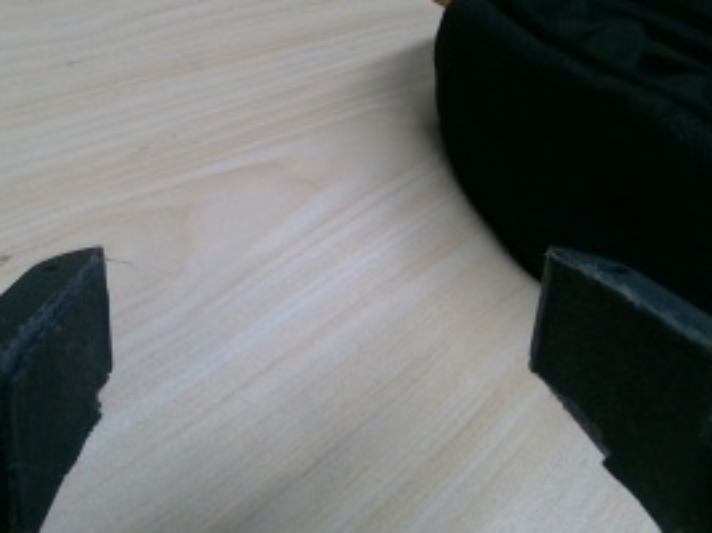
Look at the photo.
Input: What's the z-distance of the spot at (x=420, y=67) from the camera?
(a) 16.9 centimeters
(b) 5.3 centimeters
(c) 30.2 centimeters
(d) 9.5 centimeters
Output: c
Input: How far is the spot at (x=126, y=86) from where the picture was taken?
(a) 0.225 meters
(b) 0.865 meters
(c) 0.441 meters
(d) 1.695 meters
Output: a
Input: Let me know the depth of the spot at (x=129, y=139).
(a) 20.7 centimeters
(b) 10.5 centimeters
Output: a
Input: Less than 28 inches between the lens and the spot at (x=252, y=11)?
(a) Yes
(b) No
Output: a
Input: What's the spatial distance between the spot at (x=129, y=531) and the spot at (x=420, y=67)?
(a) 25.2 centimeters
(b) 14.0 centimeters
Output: a
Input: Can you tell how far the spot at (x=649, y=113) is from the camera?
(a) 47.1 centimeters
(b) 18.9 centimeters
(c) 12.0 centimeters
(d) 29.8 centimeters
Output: b
